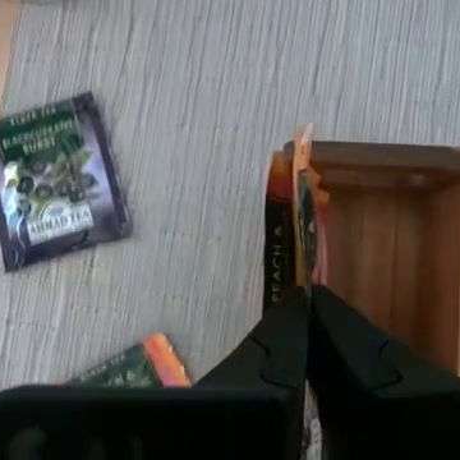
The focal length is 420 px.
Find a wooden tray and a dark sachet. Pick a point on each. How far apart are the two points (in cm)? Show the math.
Wooden tray: at (406, 243), depth ~ 19.4 cm
Dark sachet: at (50, 180), depth ~ 20.4 cm
Offset in the image plane ~ 17.6 cm
Depth offset = 20.4 - 19.4 = 1.0 cm
Total distance = sqrt(offset in the image plane**2 + depth offset**2) = sqrt(17.6**2 + 1.0**2) = 17.6 cm
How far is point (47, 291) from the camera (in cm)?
20.5
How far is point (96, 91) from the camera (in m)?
0.213
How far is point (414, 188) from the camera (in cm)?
18.4
